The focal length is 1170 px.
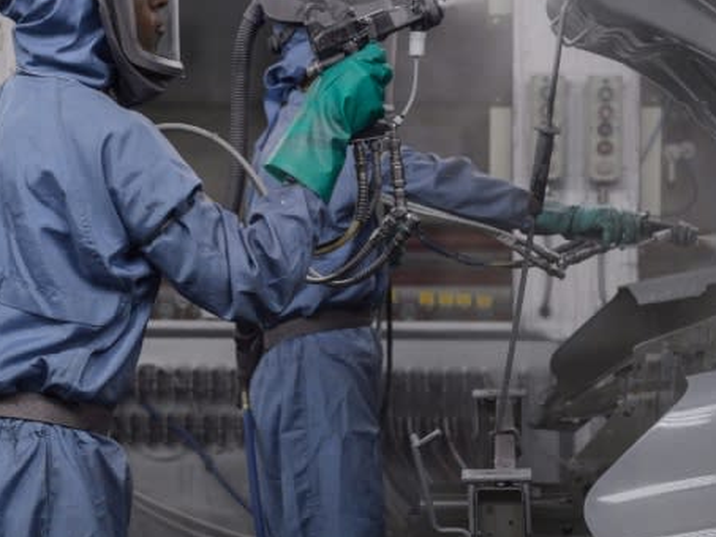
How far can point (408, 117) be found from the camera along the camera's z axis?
534cm

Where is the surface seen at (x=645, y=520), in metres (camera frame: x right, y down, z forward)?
(0.47, 0.41, 1.93)

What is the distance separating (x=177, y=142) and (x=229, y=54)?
526mm

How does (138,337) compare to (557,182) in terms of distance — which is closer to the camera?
(138,337)

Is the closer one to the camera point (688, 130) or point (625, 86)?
point (625, 86)

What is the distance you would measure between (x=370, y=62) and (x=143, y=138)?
56cm

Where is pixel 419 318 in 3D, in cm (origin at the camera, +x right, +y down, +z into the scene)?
(24, 20, 466)

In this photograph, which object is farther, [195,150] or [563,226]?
[195,150]

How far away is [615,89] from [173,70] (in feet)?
8.71

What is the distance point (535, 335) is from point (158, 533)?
5.62 feet

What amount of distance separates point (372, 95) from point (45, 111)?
634 millimetres

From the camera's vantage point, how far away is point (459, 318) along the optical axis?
465 cm

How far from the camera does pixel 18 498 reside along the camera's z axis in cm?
192

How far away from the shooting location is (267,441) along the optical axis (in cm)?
329

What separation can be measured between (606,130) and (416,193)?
1.28 m

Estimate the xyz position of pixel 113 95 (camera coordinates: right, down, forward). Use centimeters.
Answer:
(-47, -33, 221)

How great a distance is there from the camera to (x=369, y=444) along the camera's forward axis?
3.29m

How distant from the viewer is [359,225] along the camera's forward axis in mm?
2646

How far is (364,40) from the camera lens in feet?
8.00

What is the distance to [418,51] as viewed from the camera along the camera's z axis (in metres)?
3.03

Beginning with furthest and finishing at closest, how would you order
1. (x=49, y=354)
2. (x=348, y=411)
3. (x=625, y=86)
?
(x=625, y=86)
(x=348, y=411)
(x=49, y=354)

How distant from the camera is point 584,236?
11.5 ft

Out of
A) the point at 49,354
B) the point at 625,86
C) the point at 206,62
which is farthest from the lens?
the point at 206,62
